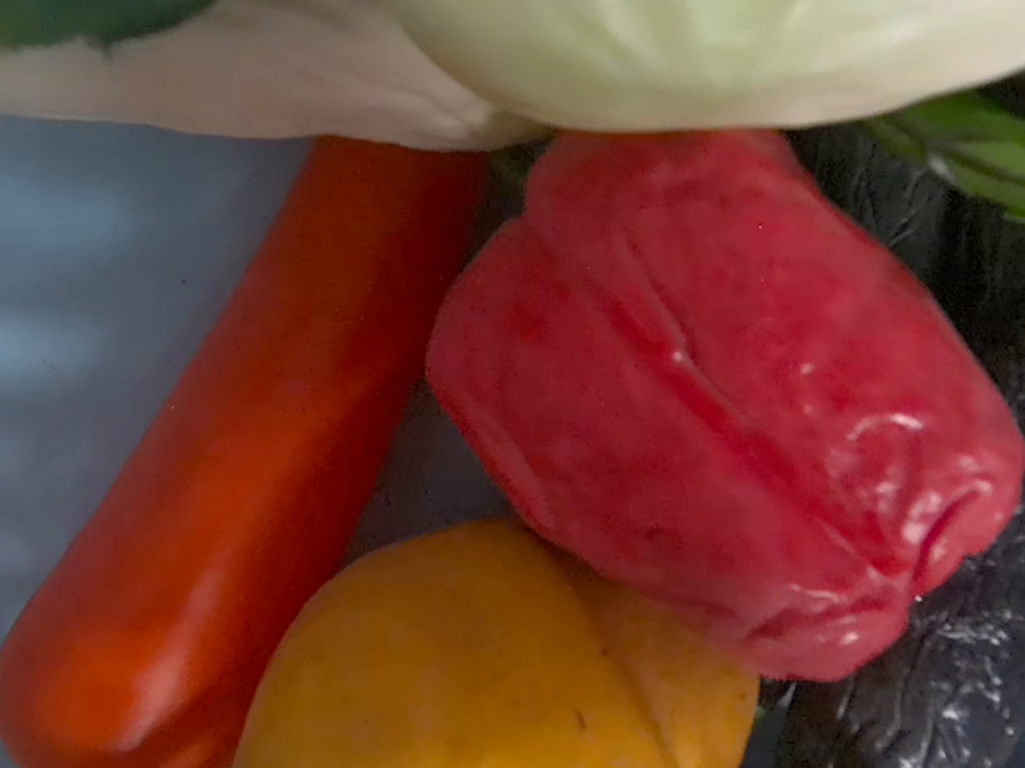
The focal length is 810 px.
Question: Of the dark aubergine and the orange-red carrot, how many sit further left in the photo than the orange-red carrot: one or none?
Answer: none

Question: After rotating this photo by 180 degrees, is the dark aubergine to the right or left of the red pepper located at x=709, y=399?
Answer: left

Question: Because of the orange-red carrot, which side of the frame is the safe lane, left or right?
Answer: right

